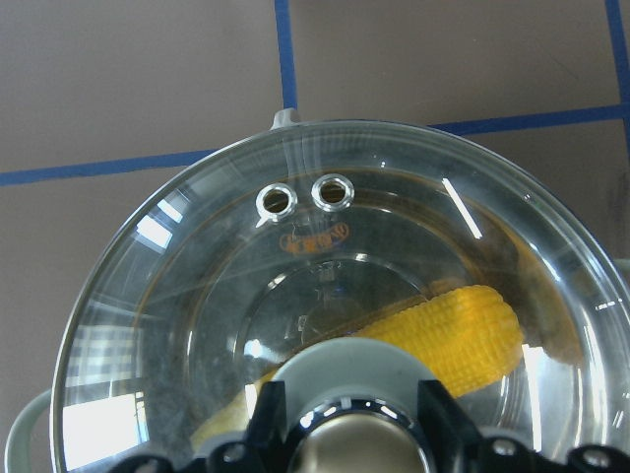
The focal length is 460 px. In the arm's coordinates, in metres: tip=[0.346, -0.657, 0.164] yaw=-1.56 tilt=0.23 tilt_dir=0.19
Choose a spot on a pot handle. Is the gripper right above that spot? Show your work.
Pot handle: pixel (18, 442)
Going straight down, the gripper lands at: (351, 404)
Gap right in the image ≈ -0.148 m
Gap up in the image ≈ -0.025 m
Image right, in the arm's axes = (cos(yaw), sin(yaw)) = (cos(-1.56), sin(-1.56)) = (0.011, -1.000)
Image up, in the arm's axes = (-sin(yaw), cos(yaw)) = (1.000, 0.011)
Move = gap right × image right + gap up × image up = -0.148 × (0.011, -1.000) + (-0.025) × (1.000, 0.011) = (-0.027, 0.148) m
New position = tip + move = (0.346, -0.657) + (-0.027, 0.148) = (0.319, -0.509) m
Distance to move = √((-0.027)² + 0.148²) = 0.150 m
Lined up (within 0.02 m)? 0.150 ≥ 0.02, so no
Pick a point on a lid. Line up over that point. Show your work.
Lid: pixel (309, 227)
Going straight down, the gripper lands at: (351, 404)
Gap right in the image ≈ -0.019 m
Gap up in the image ≈ 0.076 m
Image right, in the arm's axes = (cos(yaw), sin(yaw)) = (cos(-1.56), sin(-1.56)) = (0.011, -1.000)
Image up, in the arm's axes = (-sin(yaw), cos(yaw)) = (1.000, 0.011)
Move = gap right × image right + gap up × image up = -0.019 × (0.011, -1.000) + 0.076 × (1.000, 0.011) = (0.076, 0.020) m
New position = tip + move = (0.346, -0.657) + (0.076, 0.020) = (0.422, -0.637) m
Distance to move = √(0.076² + 0.020²) = 0.079 m
Lined up already (within 0.02 m)? 0.079 ≥ 0.02, so no
